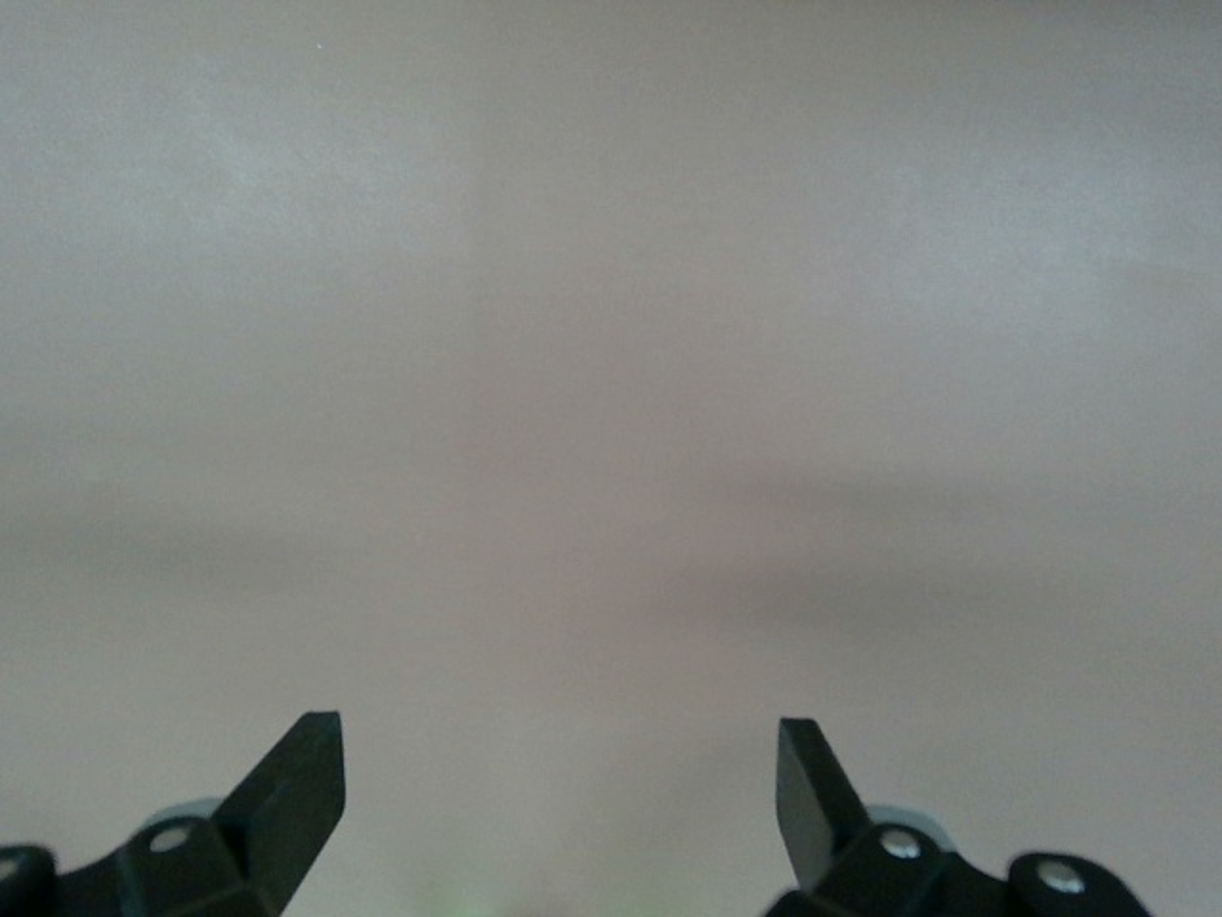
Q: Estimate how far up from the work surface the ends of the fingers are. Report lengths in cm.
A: 40.3 centimetres
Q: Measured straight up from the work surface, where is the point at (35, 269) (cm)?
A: 0.0 centimetres
